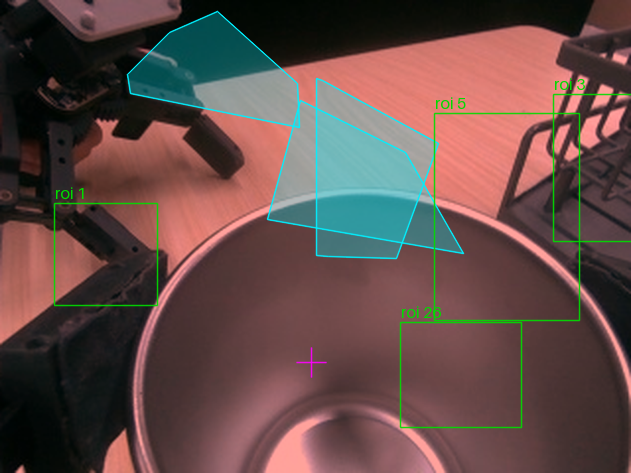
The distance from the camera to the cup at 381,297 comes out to 0.096 meters.
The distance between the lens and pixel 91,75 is 0.224 meters.
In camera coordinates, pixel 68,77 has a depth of 0.202 meters.
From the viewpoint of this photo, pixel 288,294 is 0.093 meters away.
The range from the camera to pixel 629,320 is 0.071 meters.
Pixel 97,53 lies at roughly 0.199 meters from the camera.
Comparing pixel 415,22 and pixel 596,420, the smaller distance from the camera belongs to pixel 596,420.
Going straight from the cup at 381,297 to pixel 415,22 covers 1.017 meters.
